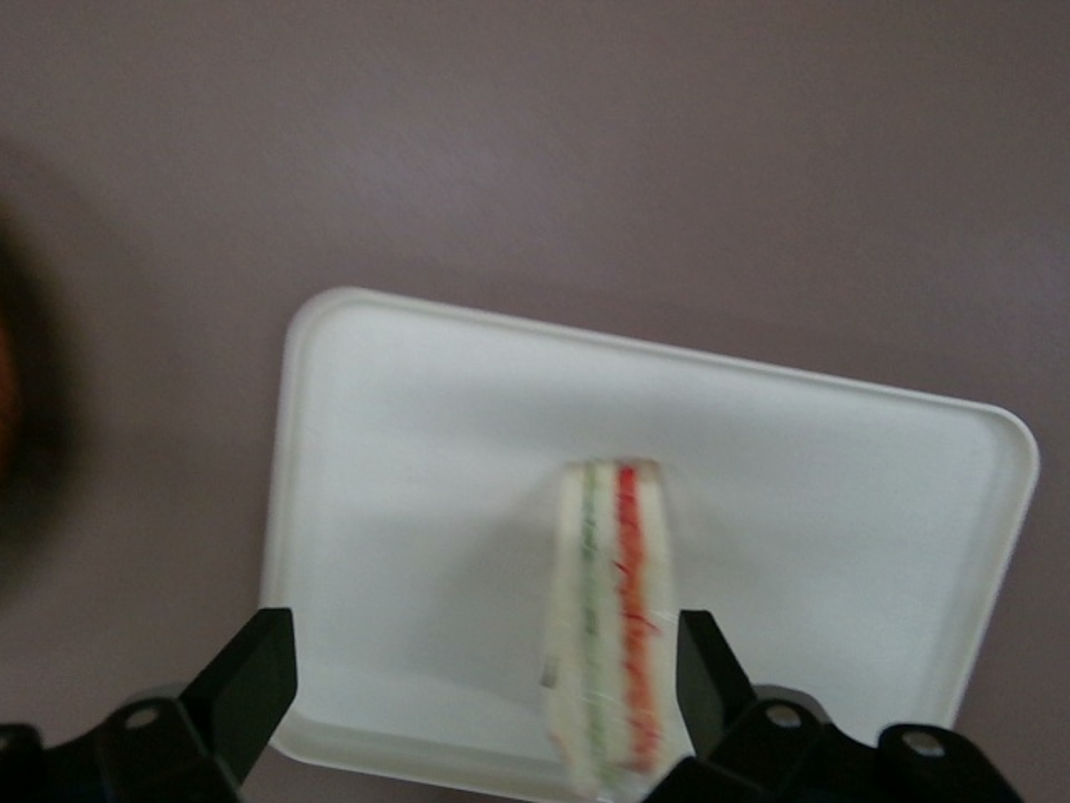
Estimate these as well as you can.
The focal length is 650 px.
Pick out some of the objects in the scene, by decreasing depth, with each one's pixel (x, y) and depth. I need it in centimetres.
white tray: [851, 542], 34.1 cm
wrapped sandwich: [612, 713], 30.7 cm

